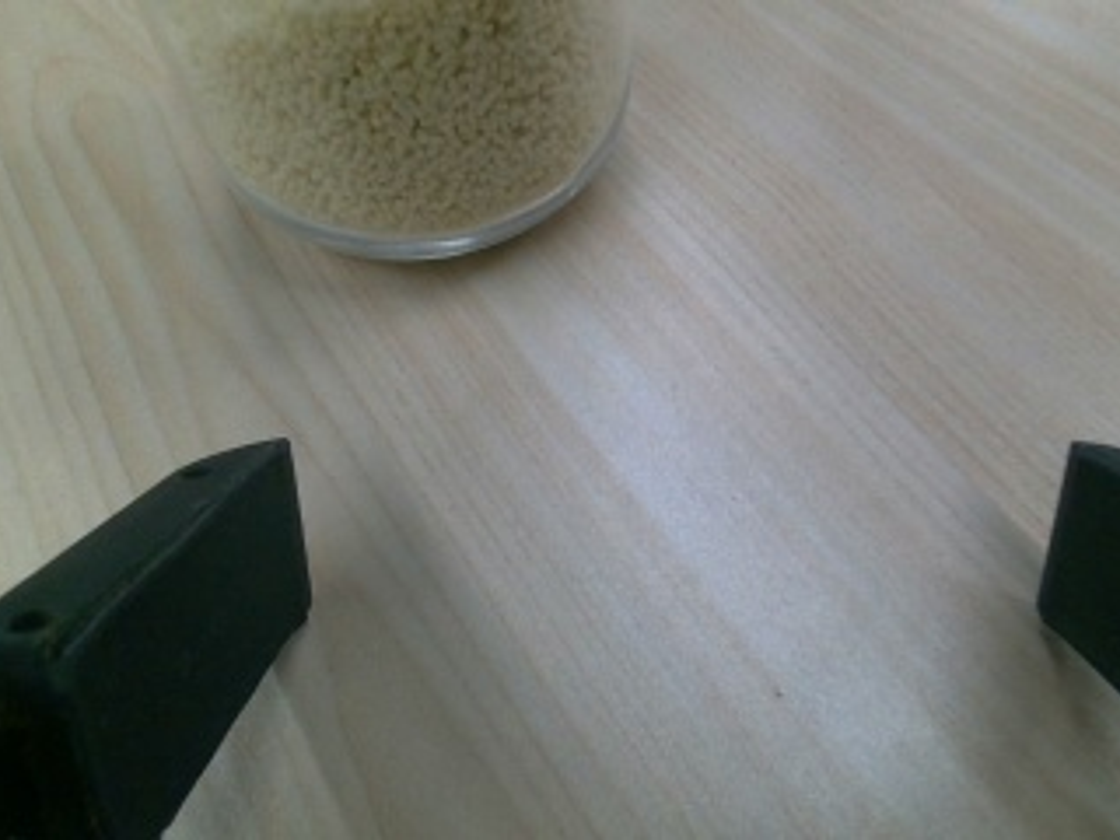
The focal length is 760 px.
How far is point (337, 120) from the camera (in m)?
0.088
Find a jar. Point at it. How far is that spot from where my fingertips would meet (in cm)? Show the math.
Where the fingertips would meet: pixel (664, 463), depth ≈ 11.2 cm
Jar: pixel (407, 117), depth ≈ 8.9 cm
Forward = object depth - fingertip depth = 8.9 - 11.2 = -2.3 cm
Right of the fingertips ≈ -3.2 cm
Down from the fingertips ≈ -4.2 cm
Straight-line distance = √(forward² + right² + down²) = √((-2.3)² + (-3.2)² + (-4.2)²) = 5.8 cm
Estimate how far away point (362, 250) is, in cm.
10.6
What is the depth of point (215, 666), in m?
0.066
